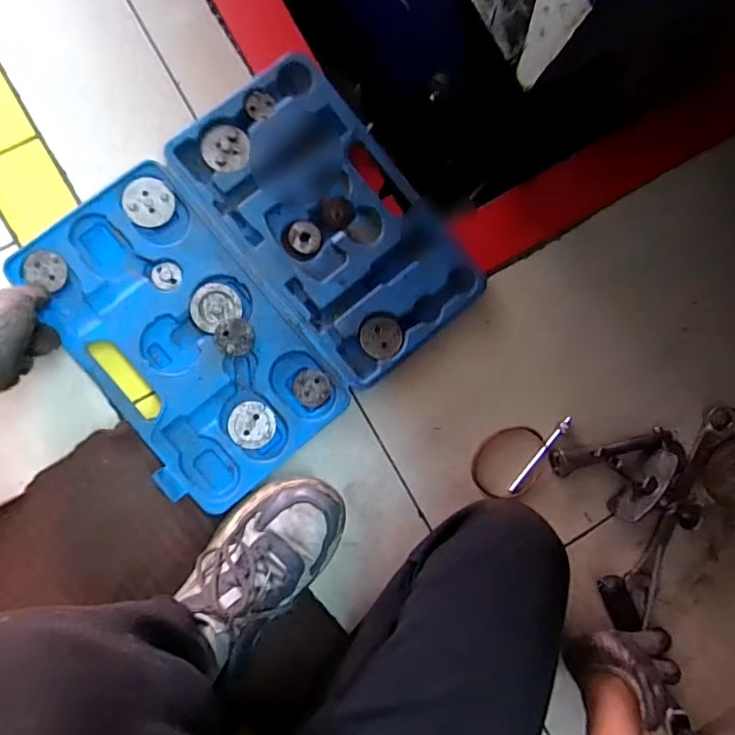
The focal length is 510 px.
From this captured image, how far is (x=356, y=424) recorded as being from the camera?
1.910 ft

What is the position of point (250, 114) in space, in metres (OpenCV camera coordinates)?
(-0.128, -0.277, 0.560)

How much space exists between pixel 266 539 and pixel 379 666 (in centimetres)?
15.4

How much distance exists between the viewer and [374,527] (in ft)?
1.896

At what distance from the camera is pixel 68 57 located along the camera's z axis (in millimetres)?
570

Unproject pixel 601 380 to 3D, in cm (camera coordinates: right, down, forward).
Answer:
(27.5, 1.5, 60.3)

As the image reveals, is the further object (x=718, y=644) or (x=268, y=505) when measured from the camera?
(x=718, y=644)

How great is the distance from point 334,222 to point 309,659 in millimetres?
486

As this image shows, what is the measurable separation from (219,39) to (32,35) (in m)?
0.204

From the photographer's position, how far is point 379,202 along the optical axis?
57.5cm

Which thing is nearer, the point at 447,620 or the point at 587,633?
the point at 447,620

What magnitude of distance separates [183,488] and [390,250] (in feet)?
1.095

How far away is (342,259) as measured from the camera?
566mm

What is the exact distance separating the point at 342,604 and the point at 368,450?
0.172 meters

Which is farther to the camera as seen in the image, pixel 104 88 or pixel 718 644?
pixel 718 644

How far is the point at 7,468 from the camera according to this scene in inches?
20.99

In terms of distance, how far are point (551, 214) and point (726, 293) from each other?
0.330 metres

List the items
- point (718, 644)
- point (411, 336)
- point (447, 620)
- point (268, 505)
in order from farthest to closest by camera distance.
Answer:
point (718, 644), point (411, 336), point (268, 505), point (447, 620)

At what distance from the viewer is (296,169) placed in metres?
0.563

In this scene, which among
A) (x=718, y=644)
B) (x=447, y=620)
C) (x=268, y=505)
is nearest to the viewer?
(x=447, y=620)

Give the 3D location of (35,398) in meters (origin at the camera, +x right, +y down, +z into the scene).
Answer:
(-0.353, 0.033, 0.543)

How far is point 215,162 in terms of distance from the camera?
555 mm

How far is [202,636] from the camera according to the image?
1.404ft
